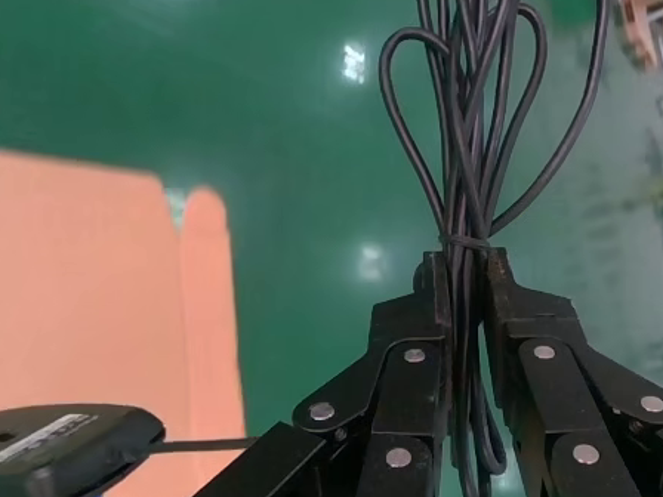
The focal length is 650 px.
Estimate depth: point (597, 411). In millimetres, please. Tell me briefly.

From the viewpoint of this photo, point (597, 411) is 91mm away.

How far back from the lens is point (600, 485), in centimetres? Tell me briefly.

From the viewpoint of this photo, point (600, 485) is 7.7cm away.

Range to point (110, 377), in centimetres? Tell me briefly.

Measured from the camera, point (110, 377) is 49.9cm away.

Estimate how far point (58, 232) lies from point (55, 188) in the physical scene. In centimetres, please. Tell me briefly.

The distance separating point (55, 188) and point (58, 232) is roughly 3.3cm.

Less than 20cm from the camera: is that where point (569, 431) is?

yes

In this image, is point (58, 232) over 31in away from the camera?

no

